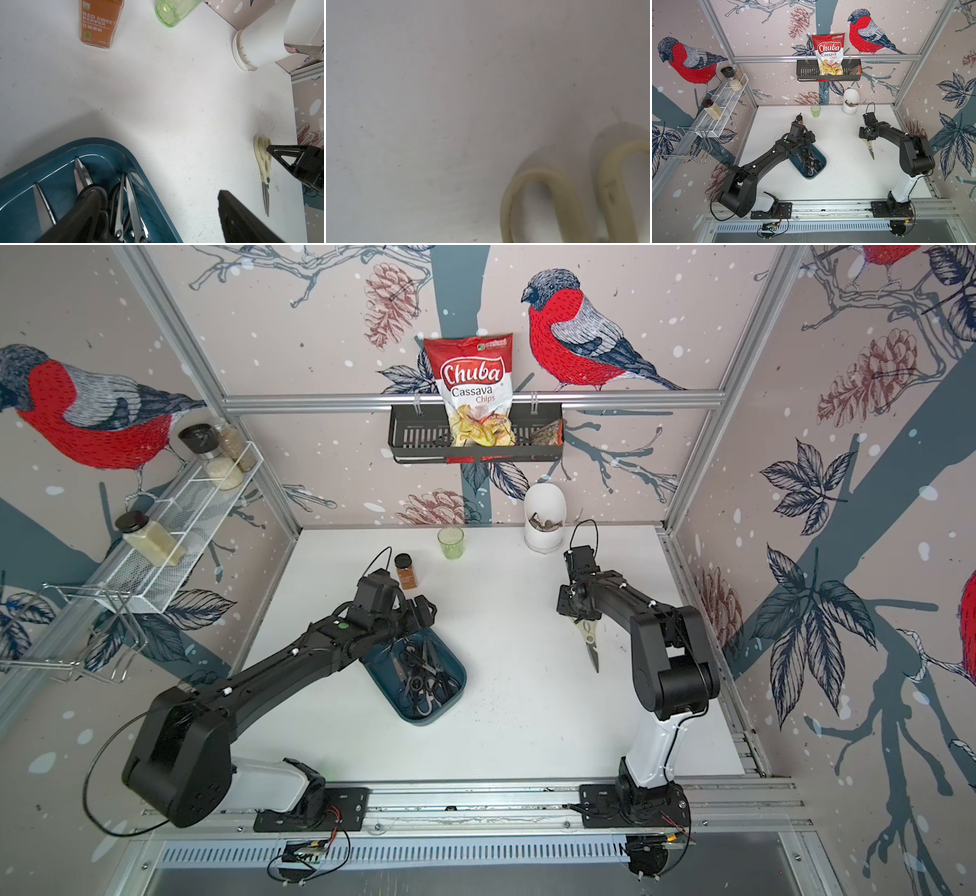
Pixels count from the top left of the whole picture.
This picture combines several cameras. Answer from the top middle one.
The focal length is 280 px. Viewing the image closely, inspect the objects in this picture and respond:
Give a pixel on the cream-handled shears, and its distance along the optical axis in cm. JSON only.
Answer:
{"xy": [623, 224], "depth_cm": 10.5}

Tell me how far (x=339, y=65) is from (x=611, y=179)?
0.134 m

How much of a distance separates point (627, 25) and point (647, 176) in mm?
63

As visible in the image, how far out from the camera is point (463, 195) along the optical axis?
13.0 cm

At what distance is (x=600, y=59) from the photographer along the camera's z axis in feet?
0.393

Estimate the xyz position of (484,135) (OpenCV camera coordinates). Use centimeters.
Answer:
(-0.1, 0.6, 12.9)

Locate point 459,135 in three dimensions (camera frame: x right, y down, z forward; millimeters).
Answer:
(-12, 6, 132)

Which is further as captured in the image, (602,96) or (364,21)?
(364,21)

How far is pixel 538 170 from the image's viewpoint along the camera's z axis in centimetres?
12.1

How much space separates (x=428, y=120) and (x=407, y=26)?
1.67 inches

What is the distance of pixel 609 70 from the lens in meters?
0.119

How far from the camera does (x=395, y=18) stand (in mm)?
140

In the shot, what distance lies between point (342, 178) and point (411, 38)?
0.070 m

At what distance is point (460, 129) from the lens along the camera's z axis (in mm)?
132

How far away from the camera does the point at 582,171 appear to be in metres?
0.119

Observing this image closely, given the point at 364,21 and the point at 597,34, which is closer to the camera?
the point at 597,34

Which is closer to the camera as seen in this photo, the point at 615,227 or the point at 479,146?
the point at 615,227

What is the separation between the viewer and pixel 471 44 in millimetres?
132
